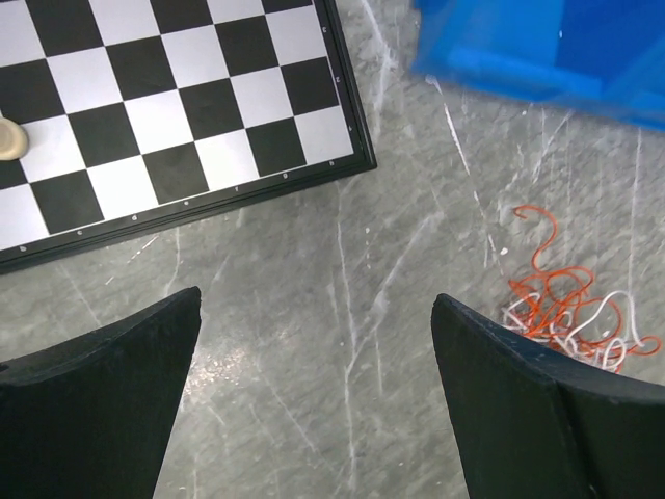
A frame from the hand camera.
| viewer distance to the point at 217,287 | 12.2 inches |
| viewer distance to the point at 602,109 | 12.8 inches |
| viewer distance to the point at 621,94 | 11.7 inches |
| viewer distance to the point at 300,322 | 12.9 inches |
| viewer distance to the point at 41,129 | 10.1 inches |
| viewer distance to the point at 76,261 | 11.3 inches |
| the point at 467,303 depth (from camera) | 14.0 inches |
